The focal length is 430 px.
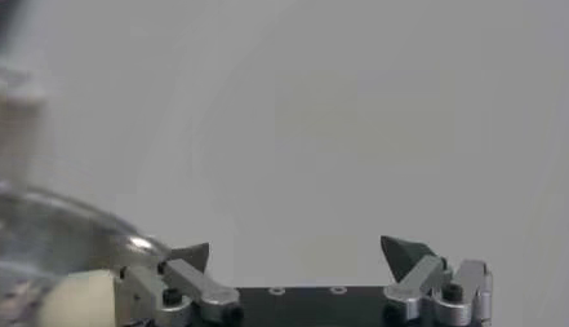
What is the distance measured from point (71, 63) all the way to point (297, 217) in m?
0.565

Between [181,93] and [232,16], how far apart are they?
0.473 feet

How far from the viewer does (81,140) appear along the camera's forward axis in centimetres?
74.8

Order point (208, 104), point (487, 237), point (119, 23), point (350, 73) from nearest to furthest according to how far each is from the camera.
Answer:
point (487, 237)
point (350, 73)
point (208, 104)
point (119, 23)

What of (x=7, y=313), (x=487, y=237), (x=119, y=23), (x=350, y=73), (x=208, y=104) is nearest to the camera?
(x=7, y=313)

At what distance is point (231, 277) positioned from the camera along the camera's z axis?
566mm

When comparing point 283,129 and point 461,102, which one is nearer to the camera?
point 461,102

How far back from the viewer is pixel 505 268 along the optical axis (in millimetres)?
421

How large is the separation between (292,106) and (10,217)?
34.3 centimetres

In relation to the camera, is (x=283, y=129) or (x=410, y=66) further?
(x=283, y=129)

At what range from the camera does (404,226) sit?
47.3 cm

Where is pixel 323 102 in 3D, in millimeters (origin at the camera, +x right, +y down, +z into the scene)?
(50, -78, 548)

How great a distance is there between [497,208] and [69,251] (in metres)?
0.418

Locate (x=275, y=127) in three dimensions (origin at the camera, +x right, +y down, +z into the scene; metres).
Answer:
(-0.012, -0.049, 0.574)

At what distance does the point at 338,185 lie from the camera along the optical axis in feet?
1.698

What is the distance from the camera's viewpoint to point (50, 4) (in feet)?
2.863

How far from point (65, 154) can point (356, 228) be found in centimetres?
55.5

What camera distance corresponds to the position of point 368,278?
0.485 m

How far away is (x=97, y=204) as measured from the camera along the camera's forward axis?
2.301ft

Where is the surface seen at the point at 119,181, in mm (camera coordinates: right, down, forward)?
(-269, 29, 689)

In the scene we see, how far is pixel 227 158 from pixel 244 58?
149 mm

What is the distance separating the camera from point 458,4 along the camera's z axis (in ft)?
1.582

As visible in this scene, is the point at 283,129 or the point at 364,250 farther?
the point at 283,129
